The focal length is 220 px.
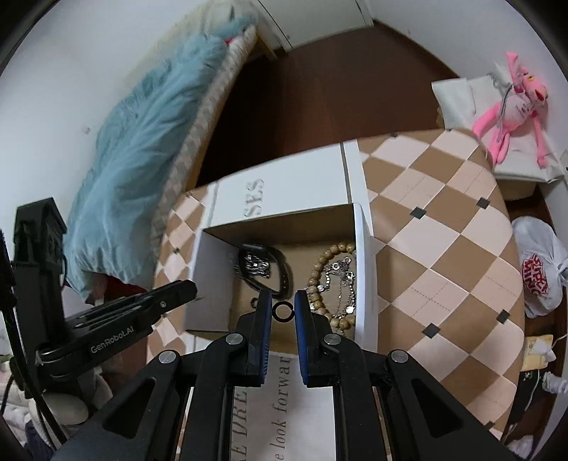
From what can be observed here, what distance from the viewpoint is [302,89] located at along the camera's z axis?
1128mm

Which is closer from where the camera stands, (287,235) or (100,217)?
(287,235)

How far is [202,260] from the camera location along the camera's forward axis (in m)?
0.242

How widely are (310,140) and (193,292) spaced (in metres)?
0.932

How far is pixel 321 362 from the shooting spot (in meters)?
0.067

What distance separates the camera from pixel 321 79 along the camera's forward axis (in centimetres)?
108.7

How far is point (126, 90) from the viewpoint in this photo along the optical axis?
159.4cm

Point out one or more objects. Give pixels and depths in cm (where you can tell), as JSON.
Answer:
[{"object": "silver chain", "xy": [330, 280]}, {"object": "pink plush toy", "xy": [511, 106]}, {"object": "white bag", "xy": [540, 270]}, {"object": "open white cardboard box", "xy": [209, 280], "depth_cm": 24.8}, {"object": "small black ring", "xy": [283, 312]}, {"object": "metal chain", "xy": [266, 266]}]

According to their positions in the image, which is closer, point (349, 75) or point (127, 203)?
point (127, 203)

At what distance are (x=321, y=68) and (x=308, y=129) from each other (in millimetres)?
698

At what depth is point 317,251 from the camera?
0.243 metres

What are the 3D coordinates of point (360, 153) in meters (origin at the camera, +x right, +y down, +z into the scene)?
(0.103, -0.115, 0.259)

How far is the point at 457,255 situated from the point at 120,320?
279 millimetres

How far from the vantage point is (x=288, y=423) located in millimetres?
184

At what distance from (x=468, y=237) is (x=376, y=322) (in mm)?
130

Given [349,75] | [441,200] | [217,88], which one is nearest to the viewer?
[441,200]

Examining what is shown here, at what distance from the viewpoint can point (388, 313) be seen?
0.607ft

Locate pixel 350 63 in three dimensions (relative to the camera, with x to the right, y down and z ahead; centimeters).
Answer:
(45.0, -117.4, 103.4)
